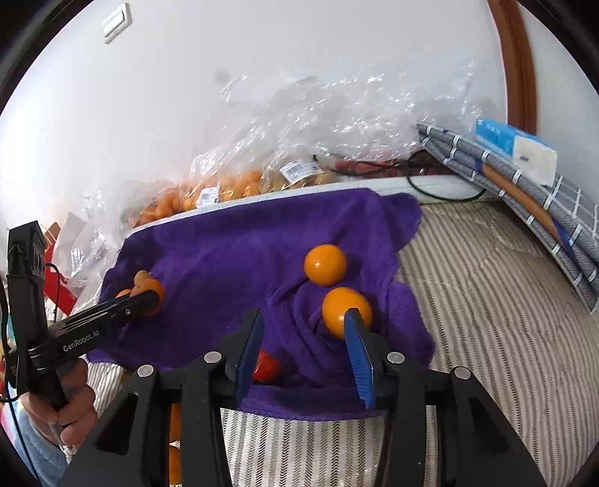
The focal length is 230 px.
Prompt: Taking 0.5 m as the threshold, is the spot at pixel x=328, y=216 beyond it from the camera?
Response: no

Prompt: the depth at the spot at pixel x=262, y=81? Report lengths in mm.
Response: 314 mm

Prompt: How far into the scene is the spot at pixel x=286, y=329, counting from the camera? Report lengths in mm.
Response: 167 mm

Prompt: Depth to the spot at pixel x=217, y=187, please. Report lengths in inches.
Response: 13.8 in

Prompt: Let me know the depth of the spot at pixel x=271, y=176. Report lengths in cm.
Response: 32.0 cm

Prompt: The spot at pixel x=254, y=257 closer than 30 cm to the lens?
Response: yes

